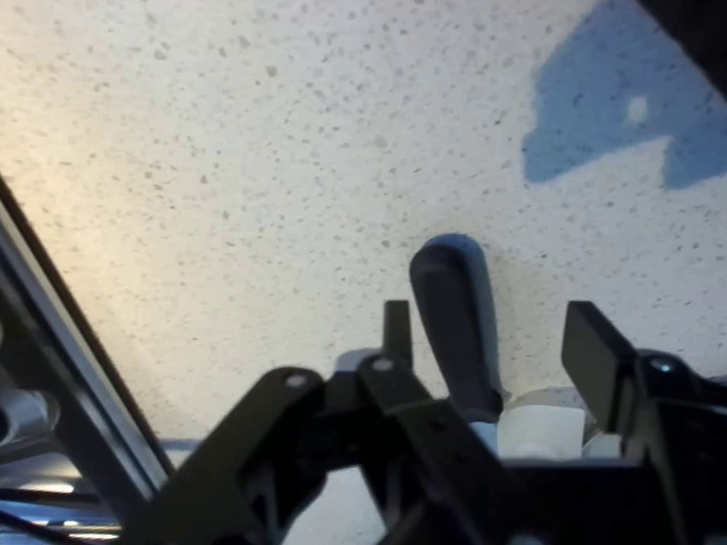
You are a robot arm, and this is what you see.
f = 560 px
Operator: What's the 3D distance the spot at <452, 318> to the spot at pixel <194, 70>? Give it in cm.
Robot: about 15.7 centimeters
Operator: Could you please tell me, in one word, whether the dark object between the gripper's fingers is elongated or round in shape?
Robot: Elongated
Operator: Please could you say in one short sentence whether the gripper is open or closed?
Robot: The gripper is open.
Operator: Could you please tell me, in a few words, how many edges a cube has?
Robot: Twelve edges
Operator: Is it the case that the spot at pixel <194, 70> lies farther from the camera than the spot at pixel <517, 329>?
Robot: no
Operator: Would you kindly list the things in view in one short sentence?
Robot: A black gripper, a dark handle-like object, something white, and a metallic item with a straight edge are seen on or around a pale speckled surface.
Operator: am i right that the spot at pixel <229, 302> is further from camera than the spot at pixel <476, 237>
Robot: yes
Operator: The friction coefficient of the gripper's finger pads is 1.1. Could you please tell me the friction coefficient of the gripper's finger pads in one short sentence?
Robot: The friction coefficient of the gripper's finger pads is 1.1.
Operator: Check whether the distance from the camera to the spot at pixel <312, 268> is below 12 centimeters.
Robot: no
